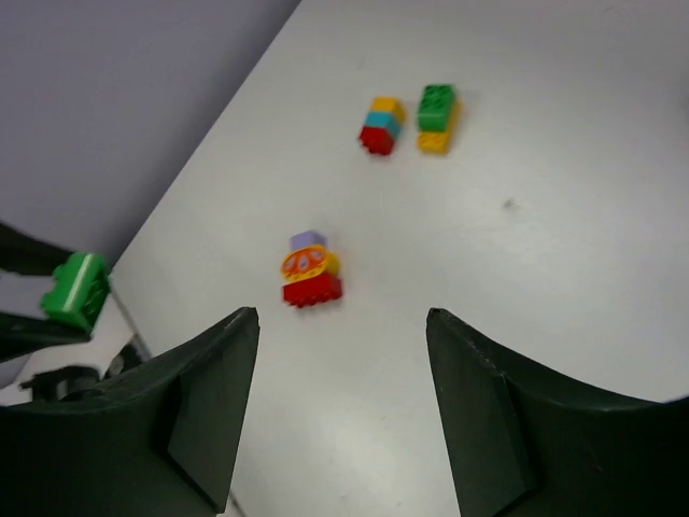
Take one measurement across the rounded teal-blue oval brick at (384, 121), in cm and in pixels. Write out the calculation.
Real size ≈ 4.1 cm
Edge pixels: (369, 114), (400, 129)
Size in pixels = √((400 − 369)² + (129 − 114)²) = 34 px
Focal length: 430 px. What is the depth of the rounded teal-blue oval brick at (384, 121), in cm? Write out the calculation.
Distance = focal length × real size / size in pixels = 430 × 4.1 / 34 = 51.9 cm
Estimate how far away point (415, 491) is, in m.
0.390
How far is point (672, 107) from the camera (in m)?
0.379
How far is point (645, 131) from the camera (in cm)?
38.4
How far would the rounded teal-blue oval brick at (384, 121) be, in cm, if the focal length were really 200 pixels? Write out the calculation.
Distance = focal length × real size / size in pixels = 200 × 4.1 / 34 = 24.1 cm
